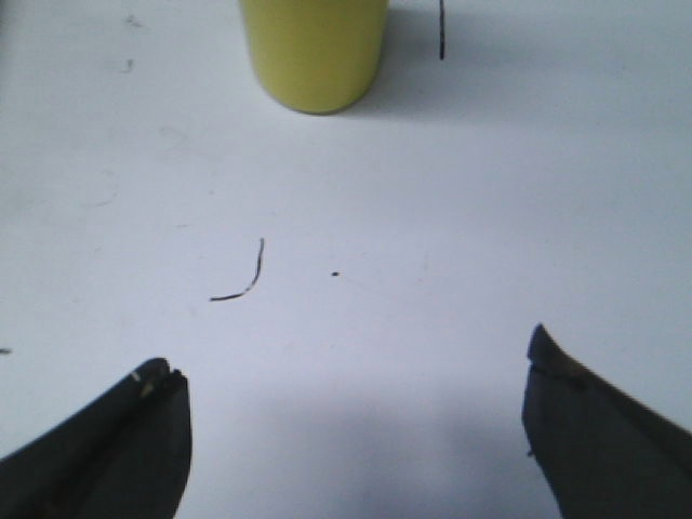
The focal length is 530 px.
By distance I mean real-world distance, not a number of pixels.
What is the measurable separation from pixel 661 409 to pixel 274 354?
175 mm

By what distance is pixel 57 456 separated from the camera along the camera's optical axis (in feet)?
0.250

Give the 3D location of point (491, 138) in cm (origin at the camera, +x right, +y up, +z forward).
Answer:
(7.6, 5.5, 27.3)

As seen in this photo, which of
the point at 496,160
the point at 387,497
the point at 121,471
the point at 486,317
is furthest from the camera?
the point at 496,160

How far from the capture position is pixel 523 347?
0.802 feet

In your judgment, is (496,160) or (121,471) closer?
(121,471)

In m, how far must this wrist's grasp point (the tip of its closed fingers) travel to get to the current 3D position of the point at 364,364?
0.124

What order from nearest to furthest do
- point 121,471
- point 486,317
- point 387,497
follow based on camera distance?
point 121,471 → point 387,497 → point 486,317

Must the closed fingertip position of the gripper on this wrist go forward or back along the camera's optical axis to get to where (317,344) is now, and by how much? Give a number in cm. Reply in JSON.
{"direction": "forward", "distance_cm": 12.3}

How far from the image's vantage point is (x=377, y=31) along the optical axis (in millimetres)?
238

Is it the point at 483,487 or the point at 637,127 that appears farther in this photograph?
the point at 637,127

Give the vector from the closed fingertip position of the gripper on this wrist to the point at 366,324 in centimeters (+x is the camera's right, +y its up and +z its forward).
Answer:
(0.8, -0.4, 12.6)

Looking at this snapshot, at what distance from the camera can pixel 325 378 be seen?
0.235m

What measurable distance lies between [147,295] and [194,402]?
0.171 ft

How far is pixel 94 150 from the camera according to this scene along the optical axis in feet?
0.842

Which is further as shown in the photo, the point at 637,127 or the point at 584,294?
the point at 637,127

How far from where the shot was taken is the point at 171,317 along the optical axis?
0.238m

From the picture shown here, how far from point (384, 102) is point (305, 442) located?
0.169 m

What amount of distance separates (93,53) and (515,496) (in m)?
0.287

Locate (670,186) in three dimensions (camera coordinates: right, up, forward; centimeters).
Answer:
(16.6, 3.1, 27.1)

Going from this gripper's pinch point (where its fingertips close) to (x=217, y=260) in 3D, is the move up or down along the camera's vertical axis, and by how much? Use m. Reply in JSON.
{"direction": "up", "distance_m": 0.026}

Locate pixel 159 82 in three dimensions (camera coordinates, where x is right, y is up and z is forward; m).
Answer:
(-0.092, 0.082, 0.269)

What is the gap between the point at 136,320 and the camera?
0.237 meters

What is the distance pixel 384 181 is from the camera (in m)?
0.263

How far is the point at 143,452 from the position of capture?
0.312 ft

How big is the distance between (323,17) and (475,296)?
0.454ft

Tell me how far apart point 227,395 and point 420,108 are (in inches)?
6.62
